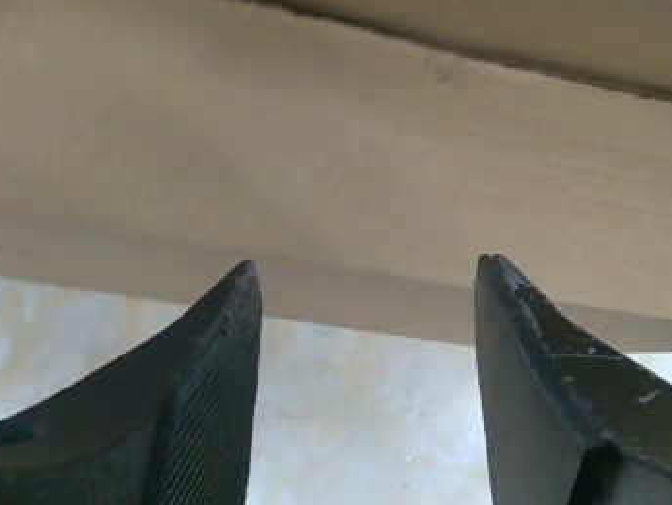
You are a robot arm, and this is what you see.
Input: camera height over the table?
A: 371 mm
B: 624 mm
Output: A
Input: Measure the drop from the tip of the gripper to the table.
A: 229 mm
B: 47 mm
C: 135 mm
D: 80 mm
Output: A
